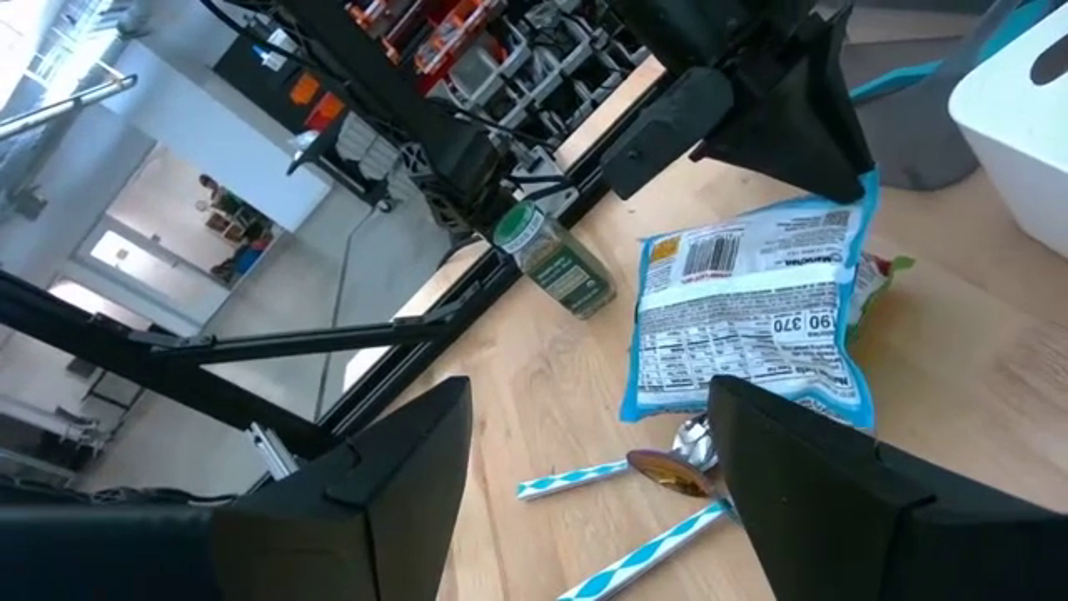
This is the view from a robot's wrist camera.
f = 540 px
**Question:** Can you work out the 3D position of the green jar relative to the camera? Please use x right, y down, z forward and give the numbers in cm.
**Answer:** (2.0, -3.0, 43.8)

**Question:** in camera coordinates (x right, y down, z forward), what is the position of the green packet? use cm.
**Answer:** (17.8, -1.8, 28.0)

